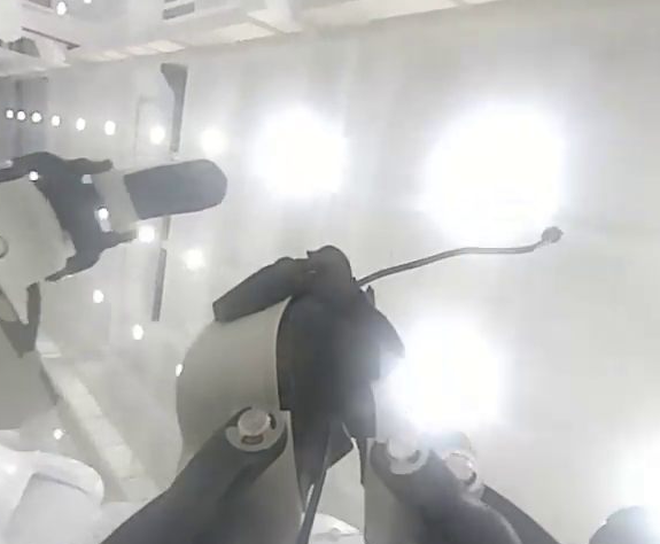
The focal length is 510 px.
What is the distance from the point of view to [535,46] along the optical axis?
4.511m

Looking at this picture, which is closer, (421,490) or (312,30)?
(421,490)

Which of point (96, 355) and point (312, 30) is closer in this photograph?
point (312, 30)

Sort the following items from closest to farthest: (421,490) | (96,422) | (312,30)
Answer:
(421,490) → (312,30) → (96,422)

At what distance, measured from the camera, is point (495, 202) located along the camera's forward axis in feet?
15.145

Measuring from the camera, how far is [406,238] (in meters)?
5.029

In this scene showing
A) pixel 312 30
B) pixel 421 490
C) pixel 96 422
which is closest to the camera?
pixel 421 490

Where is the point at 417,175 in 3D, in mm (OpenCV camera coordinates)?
(853, -895, 5016)

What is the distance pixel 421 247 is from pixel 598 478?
2.522 m

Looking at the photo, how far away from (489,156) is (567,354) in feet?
6.124

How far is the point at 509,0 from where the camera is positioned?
4.652 meters

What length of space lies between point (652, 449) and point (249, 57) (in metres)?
5.598

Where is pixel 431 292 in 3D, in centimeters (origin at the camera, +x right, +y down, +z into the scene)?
(98.3, 22.9, 489.3)

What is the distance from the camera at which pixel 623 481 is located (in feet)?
13.054

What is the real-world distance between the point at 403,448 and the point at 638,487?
4.887 m

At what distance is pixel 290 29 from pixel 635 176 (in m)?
3.746

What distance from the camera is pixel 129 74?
678.6cm

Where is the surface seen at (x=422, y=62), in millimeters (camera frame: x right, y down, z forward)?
(898, -1949, 5064)

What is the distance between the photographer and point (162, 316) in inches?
254.95

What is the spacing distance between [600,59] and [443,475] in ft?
16.312

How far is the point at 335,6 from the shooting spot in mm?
5350

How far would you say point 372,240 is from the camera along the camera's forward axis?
5.221 m
